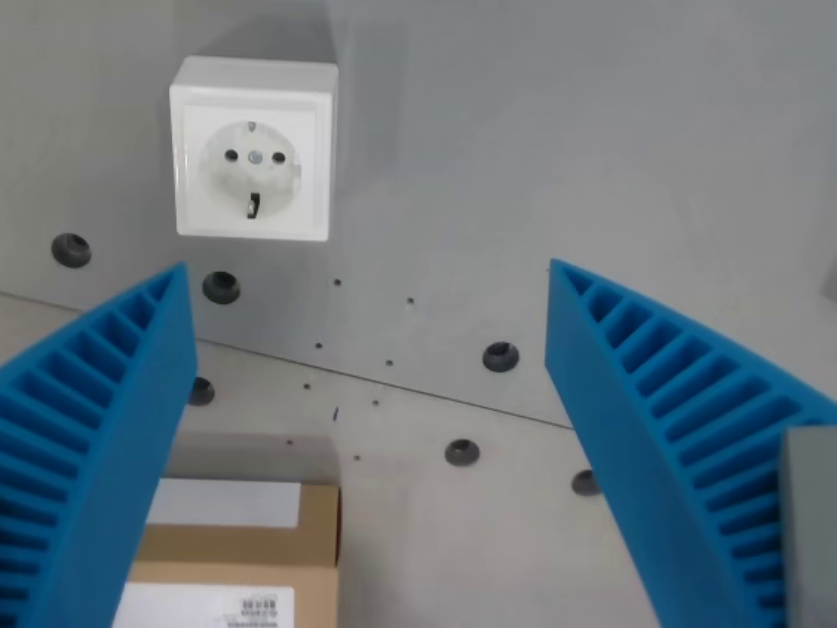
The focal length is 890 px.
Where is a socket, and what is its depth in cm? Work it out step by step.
Position in the image: (251, 119)
Edge pixels: (246, 236), (254, 60)
Apparent size = √((254 − 246)² + (236 − 60)²) = 176 px
Physical size ≈ 7.3 cm
Distance from the camera = focal length × physical size ÷ apparent size = 890 × 7.3 ÷ 176 = 36.9 cm
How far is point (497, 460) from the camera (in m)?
0.473
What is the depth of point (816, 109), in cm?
38.6
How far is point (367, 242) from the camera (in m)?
0.415
